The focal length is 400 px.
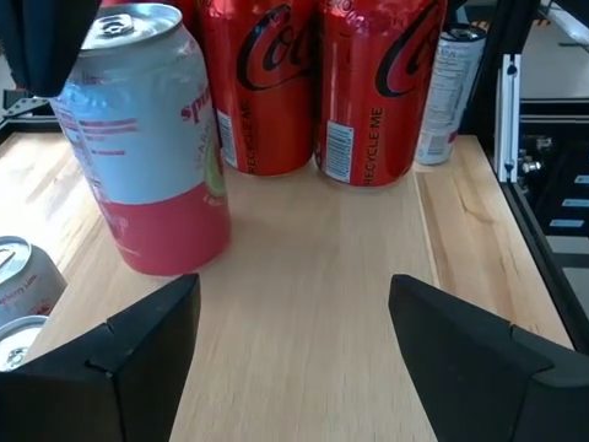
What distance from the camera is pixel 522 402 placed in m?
0.063

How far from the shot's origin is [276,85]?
225 millimetres

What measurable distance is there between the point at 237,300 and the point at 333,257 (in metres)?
0.058

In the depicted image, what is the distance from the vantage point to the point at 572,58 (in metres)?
2.798

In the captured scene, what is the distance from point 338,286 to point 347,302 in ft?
0.036

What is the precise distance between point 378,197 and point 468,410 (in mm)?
190

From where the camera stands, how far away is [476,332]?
74 millimetres

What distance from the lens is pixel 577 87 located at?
2.482 metres

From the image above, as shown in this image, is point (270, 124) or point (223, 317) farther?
point (270, 124)

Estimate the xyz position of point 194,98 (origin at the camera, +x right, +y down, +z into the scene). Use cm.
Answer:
(-4.2, -5.1, 16.3)

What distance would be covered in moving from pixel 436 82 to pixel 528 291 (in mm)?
239

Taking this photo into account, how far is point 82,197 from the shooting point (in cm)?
50.0

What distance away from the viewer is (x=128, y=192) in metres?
0.172

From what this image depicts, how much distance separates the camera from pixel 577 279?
57.29 inches

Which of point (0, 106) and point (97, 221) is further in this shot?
point (0, 106)

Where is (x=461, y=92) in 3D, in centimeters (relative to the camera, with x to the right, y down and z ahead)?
(18.8, -14.5, 46.3)

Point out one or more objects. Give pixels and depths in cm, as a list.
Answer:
- slim can (447, 91): 45.8 cm
- pink-and-white can (157, 160): 16.5 cm
